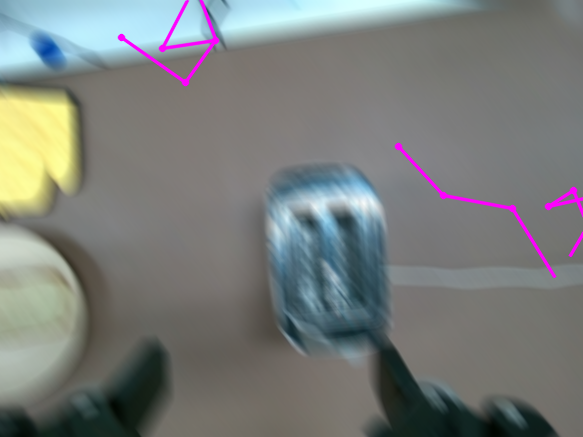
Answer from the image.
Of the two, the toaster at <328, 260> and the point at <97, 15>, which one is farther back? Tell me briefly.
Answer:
The point at <97, 15>, I'd say.
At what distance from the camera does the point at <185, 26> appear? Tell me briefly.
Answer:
Close to 684 mm.
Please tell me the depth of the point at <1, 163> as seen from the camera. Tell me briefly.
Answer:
653 mm from the camera.
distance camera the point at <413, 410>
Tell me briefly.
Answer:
About 100 mm from the camera.
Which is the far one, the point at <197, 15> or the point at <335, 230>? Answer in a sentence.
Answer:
The point at <197, 15> is further.
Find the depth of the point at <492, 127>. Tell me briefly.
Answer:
Maybe 666 mm.
